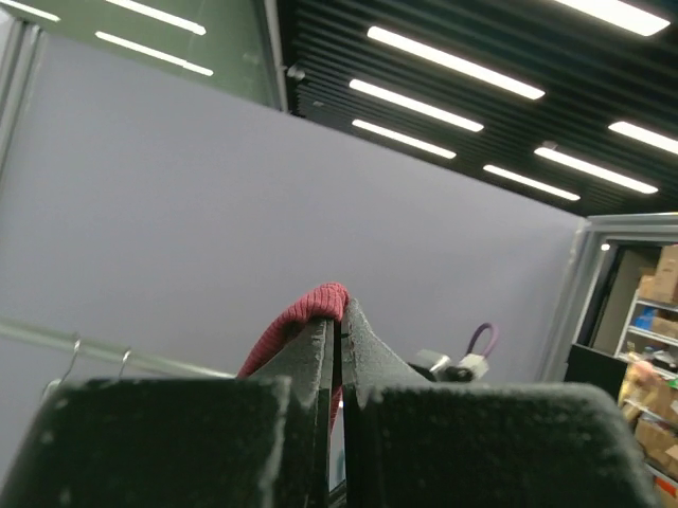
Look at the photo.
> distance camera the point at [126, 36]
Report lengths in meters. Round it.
1.60 meters or so.
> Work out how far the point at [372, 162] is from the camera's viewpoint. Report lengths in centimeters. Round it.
Close to 74 centimeters.
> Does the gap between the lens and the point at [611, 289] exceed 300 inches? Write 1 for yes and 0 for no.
0
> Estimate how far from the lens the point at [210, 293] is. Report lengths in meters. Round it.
0.73 meters.
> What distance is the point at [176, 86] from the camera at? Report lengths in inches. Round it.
Depth: 27 inches.
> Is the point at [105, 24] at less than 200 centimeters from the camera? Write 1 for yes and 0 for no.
1
